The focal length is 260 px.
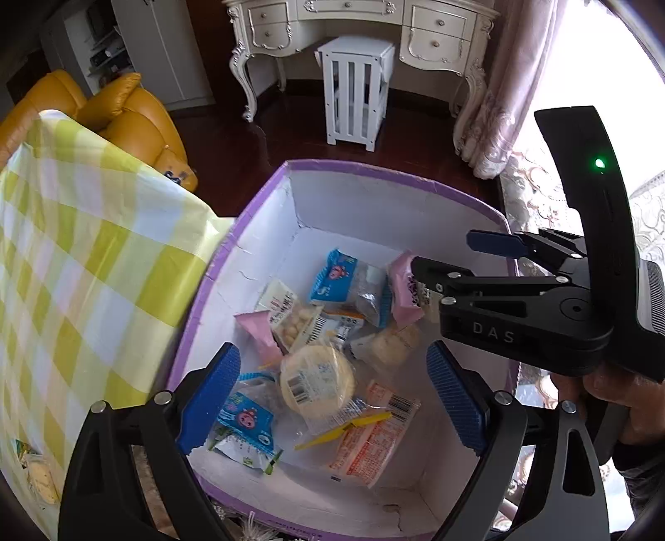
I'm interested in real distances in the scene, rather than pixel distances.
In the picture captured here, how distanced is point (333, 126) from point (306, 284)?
0.975 m

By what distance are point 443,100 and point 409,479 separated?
1752mm

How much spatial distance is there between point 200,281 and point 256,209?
0.283 feet

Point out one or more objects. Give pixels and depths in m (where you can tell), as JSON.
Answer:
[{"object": "box", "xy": [399, 175], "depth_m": 0.235}, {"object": "round cake packet", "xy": [318, 381], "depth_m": 0.209}, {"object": "checked tablecloth", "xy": [83, 266]}]

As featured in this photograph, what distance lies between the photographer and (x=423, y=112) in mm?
1283

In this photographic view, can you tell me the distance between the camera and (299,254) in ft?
1.078

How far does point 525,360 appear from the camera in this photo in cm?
8.0

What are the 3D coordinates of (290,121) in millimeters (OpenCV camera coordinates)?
(-242, -868, 1230)

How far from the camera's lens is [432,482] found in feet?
0.643

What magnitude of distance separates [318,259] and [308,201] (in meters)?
0.075

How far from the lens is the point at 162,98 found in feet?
4.451

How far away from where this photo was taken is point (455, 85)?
1069 mm

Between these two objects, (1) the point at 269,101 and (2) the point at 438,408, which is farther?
(1) the point at 269,101

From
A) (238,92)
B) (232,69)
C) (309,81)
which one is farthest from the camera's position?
(309,81)

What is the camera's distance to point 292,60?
1207mm

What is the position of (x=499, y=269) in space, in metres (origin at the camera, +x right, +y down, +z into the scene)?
(0.166, -0.007, 0.219)

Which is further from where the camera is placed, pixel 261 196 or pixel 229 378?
pixel 261 196

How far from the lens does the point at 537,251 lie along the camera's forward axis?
0.444 ft
